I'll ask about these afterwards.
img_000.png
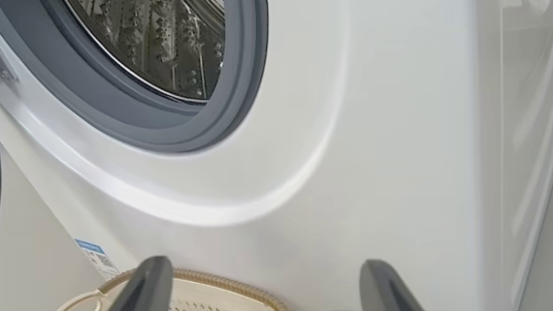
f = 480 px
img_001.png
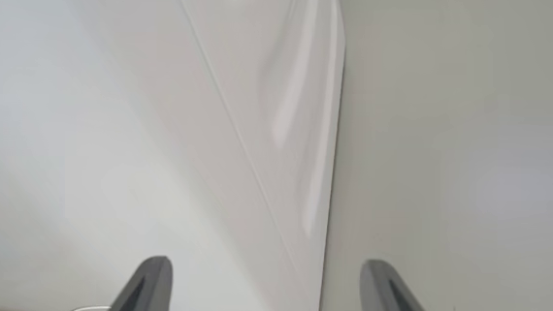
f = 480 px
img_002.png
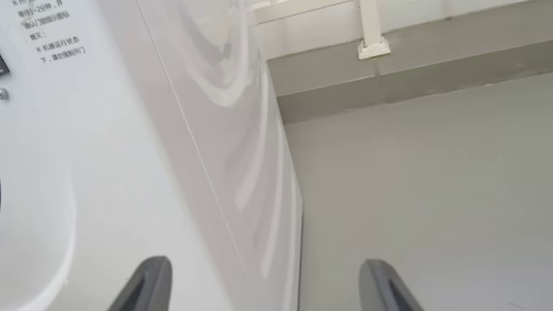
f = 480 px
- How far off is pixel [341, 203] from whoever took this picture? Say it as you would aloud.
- eighty-two centimetres
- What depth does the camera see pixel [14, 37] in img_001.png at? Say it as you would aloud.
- fourteen centimetres
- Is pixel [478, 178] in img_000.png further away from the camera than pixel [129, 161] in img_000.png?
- no
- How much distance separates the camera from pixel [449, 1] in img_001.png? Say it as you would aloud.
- sixty-three centimetres
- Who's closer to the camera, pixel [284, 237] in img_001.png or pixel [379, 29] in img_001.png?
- pixel [284, 237] in img_001.png
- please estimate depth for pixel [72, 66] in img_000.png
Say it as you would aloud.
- forty-nine centimetres
